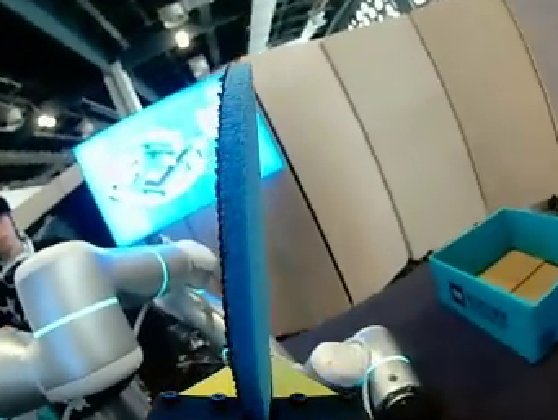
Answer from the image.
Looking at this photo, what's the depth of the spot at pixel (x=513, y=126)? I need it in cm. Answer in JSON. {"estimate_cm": 217.2}
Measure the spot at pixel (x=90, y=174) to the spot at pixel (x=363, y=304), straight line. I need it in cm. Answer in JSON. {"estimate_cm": 155.5}
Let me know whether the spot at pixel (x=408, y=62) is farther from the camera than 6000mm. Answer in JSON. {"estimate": false}
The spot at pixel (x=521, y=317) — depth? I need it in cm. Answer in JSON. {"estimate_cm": 48.6}
